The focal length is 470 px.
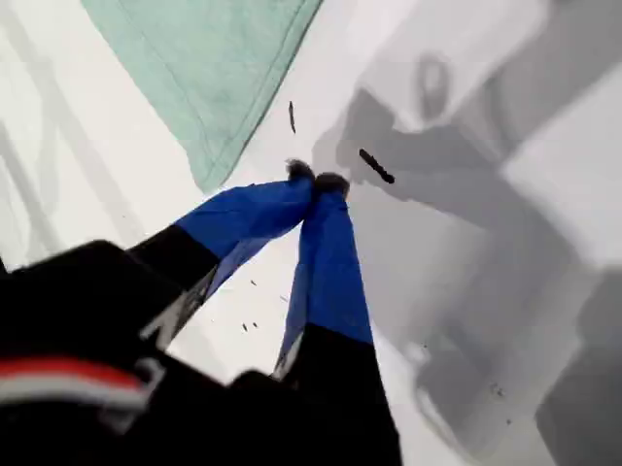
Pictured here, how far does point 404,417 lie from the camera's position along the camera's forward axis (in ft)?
0.55

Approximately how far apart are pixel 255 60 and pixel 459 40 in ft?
0.26

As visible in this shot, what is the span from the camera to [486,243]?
5.19 inches

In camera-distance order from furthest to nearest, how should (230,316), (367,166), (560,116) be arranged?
(230,316) > (367,166) > (560,116)

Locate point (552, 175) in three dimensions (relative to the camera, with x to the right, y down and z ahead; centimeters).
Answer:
(5.9, -1.4, 11.6)

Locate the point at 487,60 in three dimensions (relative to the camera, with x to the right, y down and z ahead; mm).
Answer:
(45, -43, 120)

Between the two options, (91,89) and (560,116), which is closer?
(560,116)

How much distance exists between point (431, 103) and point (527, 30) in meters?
0.03

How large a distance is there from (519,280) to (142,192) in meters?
0.20

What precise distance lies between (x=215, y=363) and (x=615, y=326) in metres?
0.19

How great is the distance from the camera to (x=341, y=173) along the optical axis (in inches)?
6.42

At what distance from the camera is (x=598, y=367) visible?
119mm

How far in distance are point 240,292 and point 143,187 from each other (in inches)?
3.62

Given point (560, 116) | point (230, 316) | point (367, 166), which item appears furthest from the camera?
point (230, 316)

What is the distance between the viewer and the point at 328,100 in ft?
0.52

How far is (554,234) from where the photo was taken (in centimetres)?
11.8

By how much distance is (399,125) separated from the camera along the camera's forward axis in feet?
0.47

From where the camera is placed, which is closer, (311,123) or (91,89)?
(311,123)

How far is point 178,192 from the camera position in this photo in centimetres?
23.8

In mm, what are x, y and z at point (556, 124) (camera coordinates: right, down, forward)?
(58, -25, 113)

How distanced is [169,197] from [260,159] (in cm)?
7.6

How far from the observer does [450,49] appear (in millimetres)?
126

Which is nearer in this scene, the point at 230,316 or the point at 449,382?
the point at 449,382
